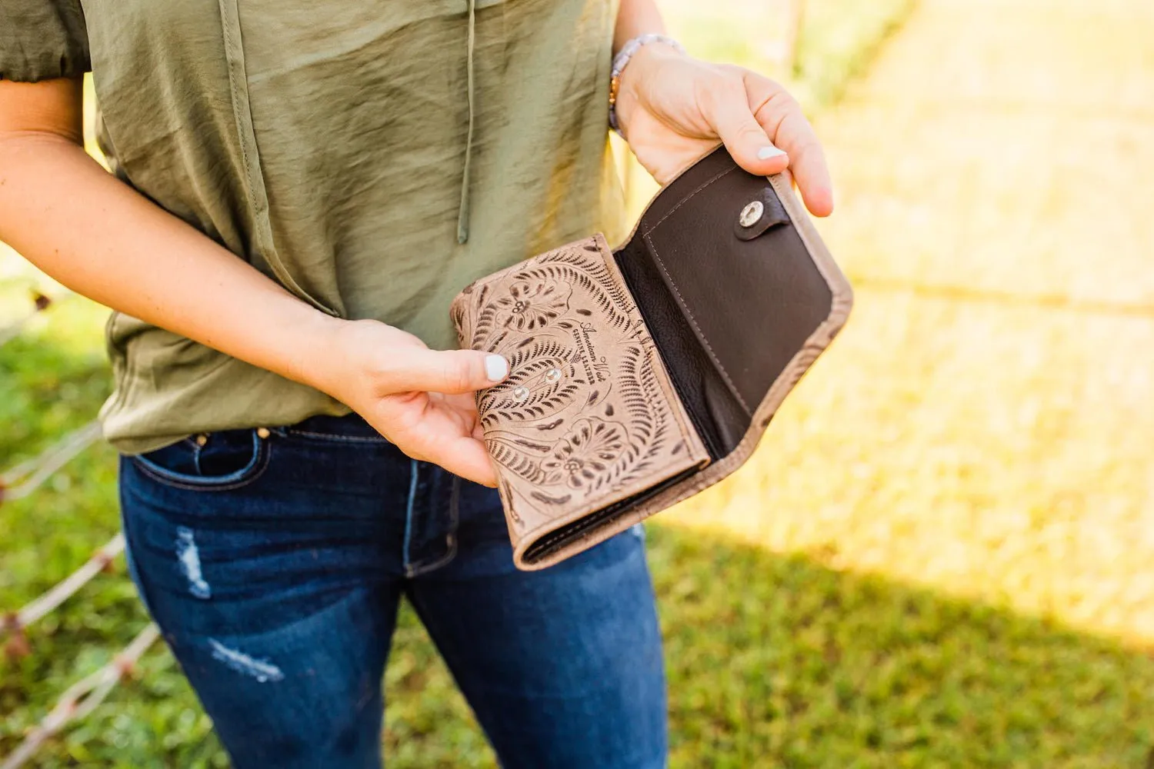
Let's figure out how wide the leather trifold wallet is.
(1) 6 inches
(2) 3 inches
=> (1) 6 inches
The leather trifold wallet, length end to end?
(1) 4 inches
(2) 9 inches
(3) 2 inches
=> (2) 9 inches
What depth does the camera see the leather trifold wallet at?
(1) 12 inches
(2) 31 inches
(3) 19 inches
(4) 50 inches
=> (2) 31 inches
